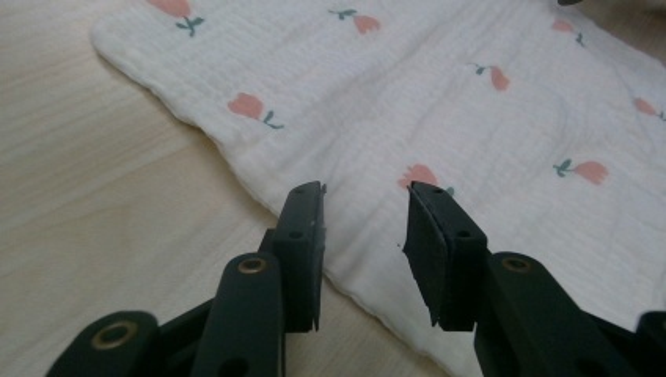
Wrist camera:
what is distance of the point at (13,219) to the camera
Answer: Around 11.1 cm.
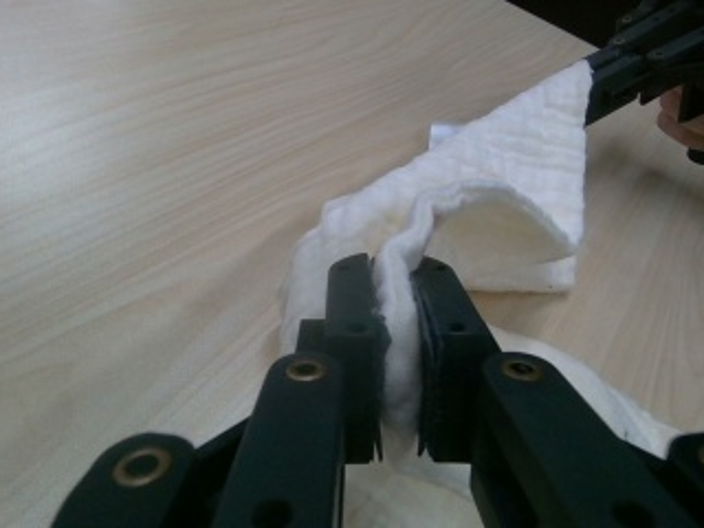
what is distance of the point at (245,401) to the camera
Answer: Around 16.1 cm.
